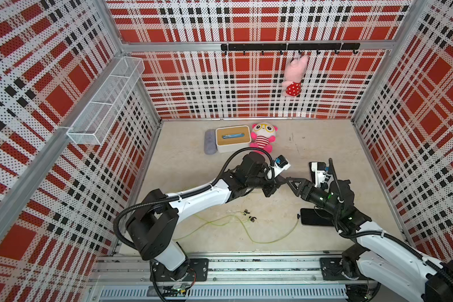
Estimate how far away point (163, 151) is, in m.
1.10
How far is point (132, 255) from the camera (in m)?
0.80
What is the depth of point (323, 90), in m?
1.14
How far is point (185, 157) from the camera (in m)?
1.08
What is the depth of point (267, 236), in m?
0.83
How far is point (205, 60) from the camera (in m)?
0.98
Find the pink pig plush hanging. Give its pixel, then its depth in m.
(292, 86), 0.994 m
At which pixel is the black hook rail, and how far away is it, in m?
(300, 47), 0.890 m
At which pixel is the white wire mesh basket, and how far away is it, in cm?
(91, 126), 69.6 cm
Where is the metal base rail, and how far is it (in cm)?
(256, 277), 74.4 cm
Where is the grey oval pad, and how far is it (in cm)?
(210, 148), 107.3 cm
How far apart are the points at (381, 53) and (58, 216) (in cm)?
137.3
